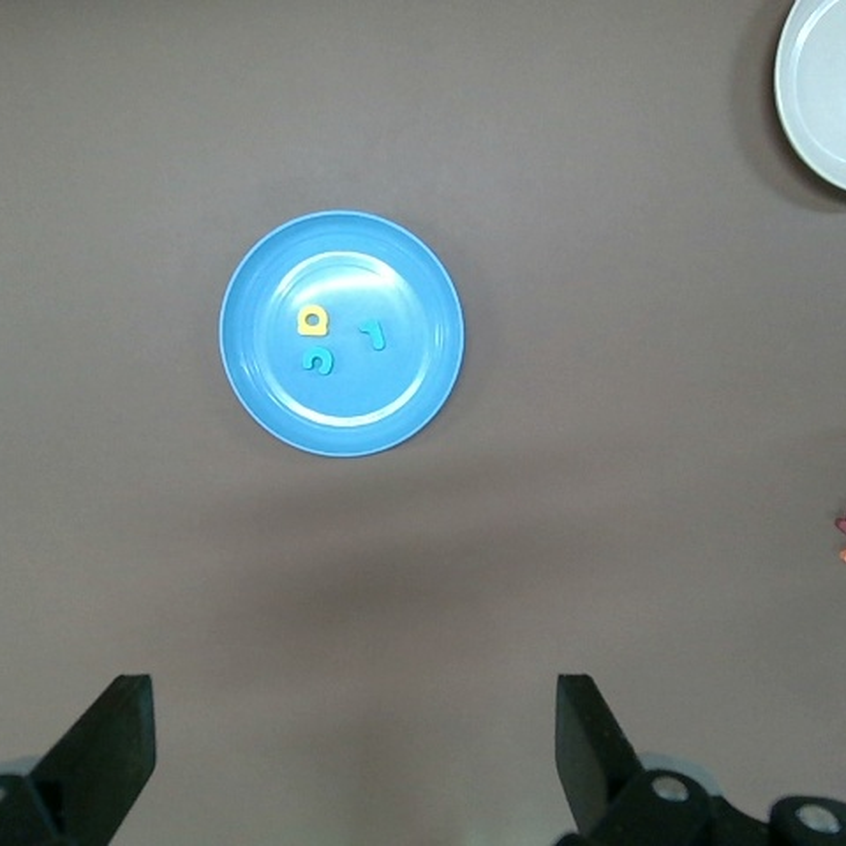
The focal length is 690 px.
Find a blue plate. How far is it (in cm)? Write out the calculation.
Position in the image: (342, 330)
Edge pixels: (341, 212), (341, 455)
Size in pixels = 455 - 212 = 243 px
Real size ≈ 19.7 cm
Distance from the camera = focal length · real size / size in pixels = 690 · 19.7 / 243 = 55.9 cm
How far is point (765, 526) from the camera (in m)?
0.614
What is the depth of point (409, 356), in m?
0.572
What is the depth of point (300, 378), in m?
0.572
